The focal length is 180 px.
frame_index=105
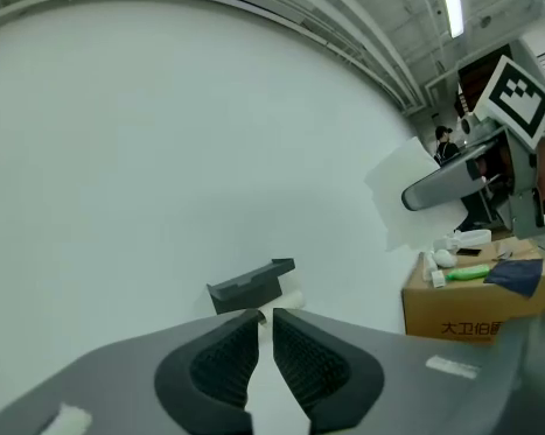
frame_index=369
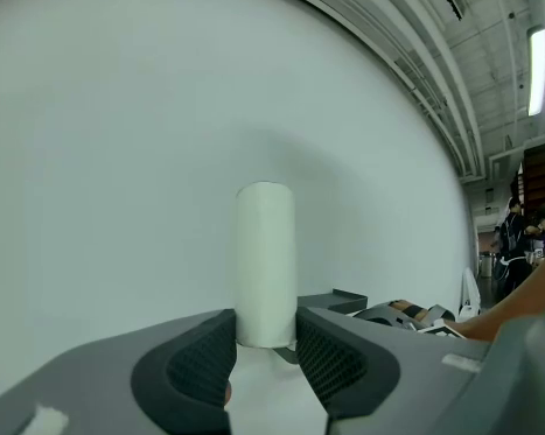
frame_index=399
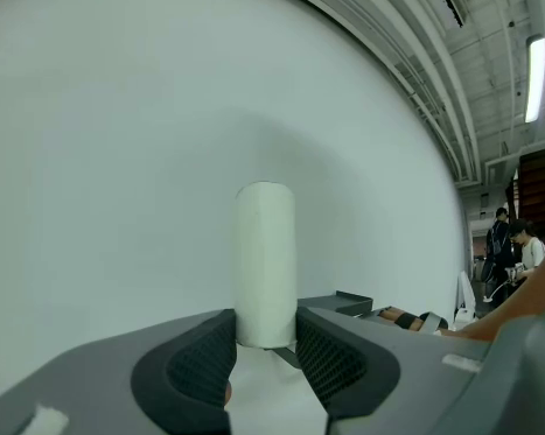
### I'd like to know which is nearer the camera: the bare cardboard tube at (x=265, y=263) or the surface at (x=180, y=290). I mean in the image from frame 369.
The bare cardboard tube at (x=265, y=263)

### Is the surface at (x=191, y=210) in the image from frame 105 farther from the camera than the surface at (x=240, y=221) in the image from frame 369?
Yes

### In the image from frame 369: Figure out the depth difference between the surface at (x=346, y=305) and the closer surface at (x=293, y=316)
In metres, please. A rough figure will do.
0.15 meters

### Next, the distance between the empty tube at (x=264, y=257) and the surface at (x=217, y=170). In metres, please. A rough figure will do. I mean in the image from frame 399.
0.20 meters

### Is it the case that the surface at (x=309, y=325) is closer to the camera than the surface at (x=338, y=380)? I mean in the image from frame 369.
No

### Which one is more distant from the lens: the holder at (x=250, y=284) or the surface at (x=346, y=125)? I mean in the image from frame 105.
The surface at (x=346, y=125)

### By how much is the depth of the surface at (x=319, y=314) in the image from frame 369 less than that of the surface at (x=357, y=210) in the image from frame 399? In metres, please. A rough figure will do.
0.33 meters

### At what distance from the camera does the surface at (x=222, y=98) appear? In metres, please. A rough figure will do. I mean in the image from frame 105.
0.47 meters

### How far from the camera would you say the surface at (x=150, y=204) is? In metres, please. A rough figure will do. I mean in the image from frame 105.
0.31 meters

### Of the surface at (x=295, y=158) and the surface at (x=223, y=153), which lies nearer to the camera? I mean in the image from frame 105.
The surface at (x=223, y=153)

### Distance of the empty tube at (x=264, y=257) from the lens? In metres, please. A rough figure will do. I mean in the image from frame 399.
0.10 meters

